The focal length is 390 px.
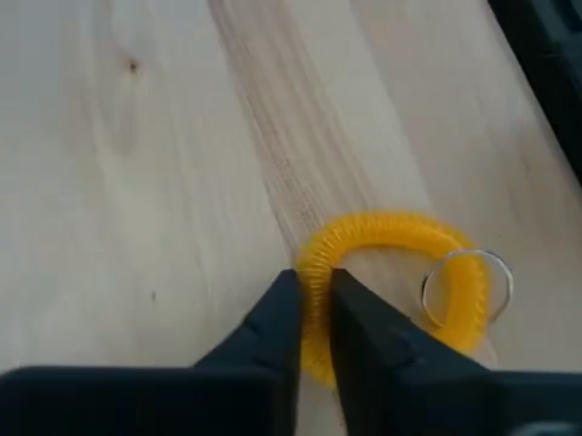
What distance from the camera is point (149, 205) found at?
100mm

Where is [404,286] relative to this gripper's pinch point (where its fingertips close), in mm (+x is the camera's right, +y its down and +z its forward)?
(24, -2, -6)

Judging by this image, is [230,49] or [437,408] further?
[230,49]

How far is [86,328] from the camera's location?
91mm

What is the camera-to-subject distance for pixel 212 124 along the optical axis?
0.11 meters

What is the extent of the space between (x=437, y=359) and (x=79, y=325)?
0.08m

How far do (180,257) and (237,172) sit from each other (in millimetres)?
27

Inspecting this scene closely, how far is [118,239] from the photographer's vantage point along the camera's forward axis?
0.10m

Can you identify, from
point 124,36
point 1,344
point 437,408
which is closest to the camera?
point 437,408

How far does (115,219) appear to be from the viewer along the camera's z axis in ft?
0.32

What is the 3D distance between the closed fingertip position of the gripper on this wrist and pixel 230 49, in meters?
0.07

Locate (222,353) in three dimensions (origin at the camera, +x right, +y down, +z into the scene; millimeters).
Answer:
(-11, 22, 62)

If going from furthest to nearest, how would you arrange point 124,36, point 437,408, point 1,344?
point 124,36 > point 1,344 > point 437,408

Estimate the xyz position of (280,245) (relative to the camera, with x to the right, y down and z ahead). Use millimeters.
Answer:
(-3, 7, 101)

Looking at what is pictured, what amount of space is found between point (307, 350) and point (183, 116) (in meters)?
0.07

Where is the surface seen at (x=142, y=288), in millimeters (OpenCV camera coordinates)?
(-37, 18, 96)

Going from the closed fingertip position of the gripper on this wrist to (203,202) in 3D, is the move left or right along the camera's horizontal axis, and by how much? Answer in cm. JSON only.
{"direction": "left", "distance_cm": 2.9}

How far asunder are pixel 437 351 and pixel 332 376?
37 millimetres

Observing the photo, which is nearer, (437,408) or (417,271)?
(437,408)

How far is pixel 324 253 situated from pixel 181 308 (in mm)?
38

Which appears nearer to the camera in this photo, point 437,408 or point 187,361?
point 437,408

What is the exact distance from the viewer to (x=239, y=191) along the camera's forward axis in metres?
0.10

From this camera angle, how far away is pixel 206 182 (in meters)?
0.10

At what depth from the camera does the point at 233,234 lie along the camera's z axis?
0.331ft

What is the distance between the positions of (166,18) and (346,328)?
98 millimetres

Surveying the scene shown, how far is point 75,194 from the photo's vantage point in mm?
97
